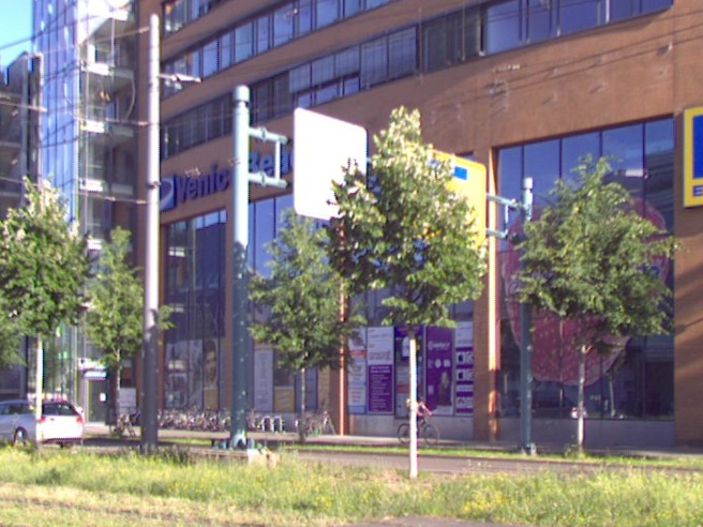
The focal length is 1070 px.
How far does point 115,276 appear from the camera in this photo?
41618mm

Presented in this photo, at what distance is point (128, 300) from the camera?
4215 cm

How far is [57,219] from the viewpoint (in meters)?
25.5

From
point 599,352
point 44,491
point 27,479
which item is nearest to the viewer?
point 44,491

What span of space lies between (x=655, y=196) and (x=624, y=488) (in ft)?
87.4

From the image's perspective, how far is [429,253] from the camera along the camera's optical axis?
1745cm

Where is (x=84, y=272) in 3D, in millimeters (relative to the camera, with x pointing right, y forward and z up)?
(-6312, 25035, -214)

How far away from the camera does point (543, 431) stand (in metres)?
37.1

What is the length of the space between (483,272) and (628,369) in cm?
2334

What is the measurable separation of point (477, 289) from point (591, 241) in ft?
36.3

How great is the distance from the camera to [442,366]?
40482 millimetres

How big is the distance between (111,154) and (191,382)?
16067 mm

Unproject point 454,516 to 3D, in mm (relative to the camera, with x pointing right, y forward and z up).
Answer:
(1401, 14325, -3336)

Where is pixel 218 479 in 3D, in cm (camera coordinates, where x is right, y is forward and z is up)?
(-225, 1771, -354)

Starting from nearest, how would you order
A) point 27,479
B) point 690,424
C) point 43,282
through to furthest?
1. point 27,479
2. point 43,282
3. point 690,424

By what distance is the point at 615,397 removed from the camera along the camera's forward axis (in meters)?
41.3

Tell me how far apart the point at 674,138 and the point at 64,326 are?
2035cm

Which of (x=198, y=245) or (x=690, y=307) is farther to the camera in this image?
(x=198, y=245)

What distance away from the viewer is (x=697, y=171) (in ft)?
112

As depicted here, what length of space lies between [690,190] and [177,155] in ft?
94.1

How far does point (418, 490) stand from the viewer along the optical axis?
600 inches

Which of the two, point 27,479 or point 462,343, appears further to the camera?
point 462,343

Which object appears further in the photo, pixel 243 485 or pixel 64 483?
pixel 64 483
